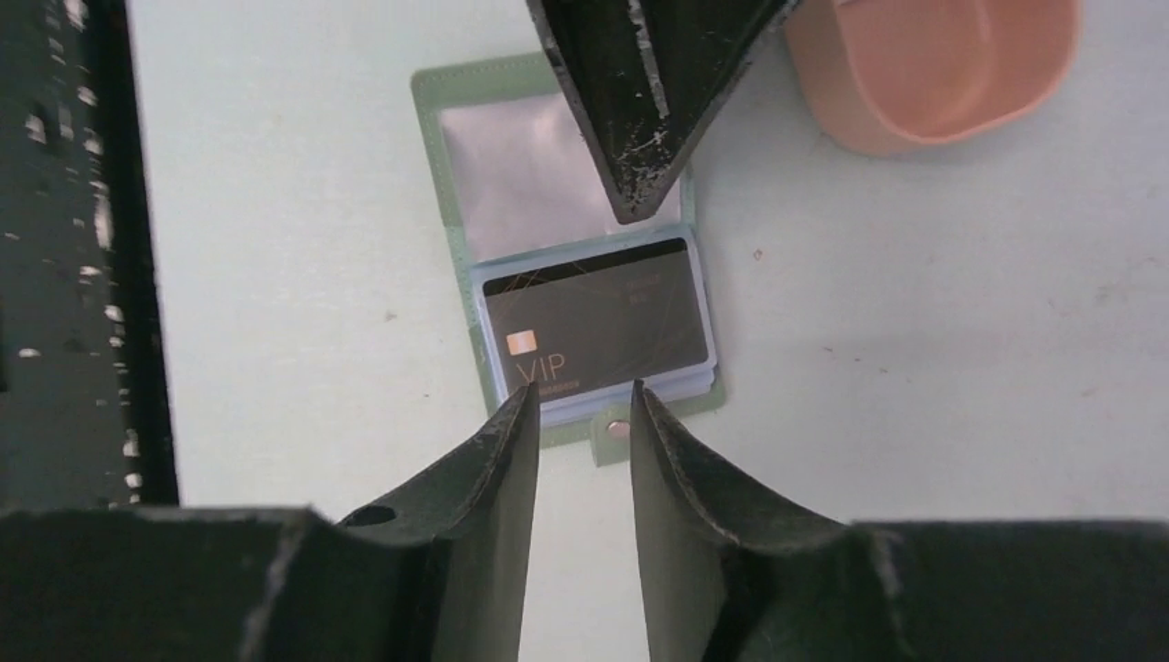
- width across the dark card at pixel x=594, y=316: 52 mm
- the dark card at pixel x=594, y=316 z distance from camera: 243 mm
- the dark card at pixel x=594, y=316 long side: 84 mm
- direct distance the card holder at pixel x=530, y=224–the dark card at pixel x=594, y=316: 45 mm
